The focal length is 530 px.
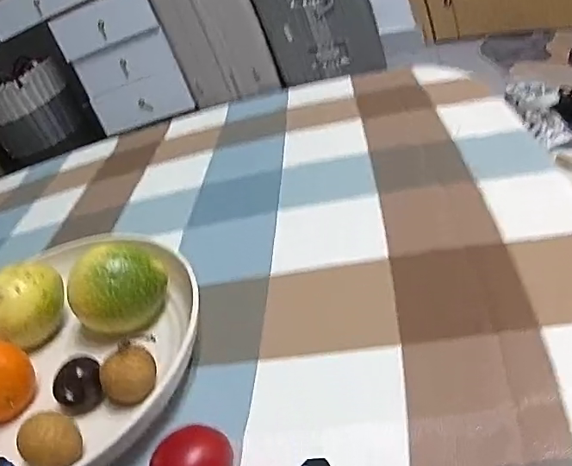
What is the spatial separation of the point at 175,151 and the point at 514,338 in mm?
365

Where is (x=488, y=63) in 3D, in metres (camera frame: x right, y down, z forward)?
(0.757, -0.631, 1.766)

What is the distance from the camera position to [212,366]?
0.242m

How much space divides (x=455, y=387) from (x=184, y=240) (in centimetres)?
20.8

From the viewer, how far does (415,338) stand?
22.8cm

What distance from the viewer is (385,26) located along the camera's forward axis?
206.1 centimetres

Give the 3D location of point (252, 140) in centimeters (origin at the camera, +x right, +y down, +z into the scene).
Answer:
(-2.7, -8.1, 46.2)

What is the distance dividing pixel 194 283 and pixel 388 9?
2.071m

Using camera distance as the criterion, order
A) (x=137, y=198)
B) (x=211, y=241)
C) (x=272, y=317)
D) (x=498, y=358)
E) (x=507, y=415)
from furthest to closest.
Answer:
(x=137, y=198) → (x=211, y=241) → (x=272, y=317) → (x=498, y=358) → (x=507, y=415)

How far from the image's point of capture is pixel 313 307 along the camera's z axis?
10.29 inches

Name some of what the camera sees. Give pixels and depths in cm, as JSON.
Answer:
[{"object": "tomato", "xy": [189, 454], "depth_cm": 17.1}]

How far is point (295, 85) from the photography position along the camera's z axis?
170.7 cm

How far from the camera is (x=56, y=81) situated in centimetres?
179.5

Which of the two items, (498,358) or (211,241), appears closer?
(498,358)

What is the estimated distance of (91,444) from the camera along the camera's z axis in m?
0.210

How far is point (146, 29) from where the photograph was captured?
5.309ft

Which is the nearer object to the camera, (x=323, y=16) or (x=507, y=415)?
(x=507, y=415)

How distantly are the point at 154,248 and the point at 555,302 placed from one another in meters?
0.214
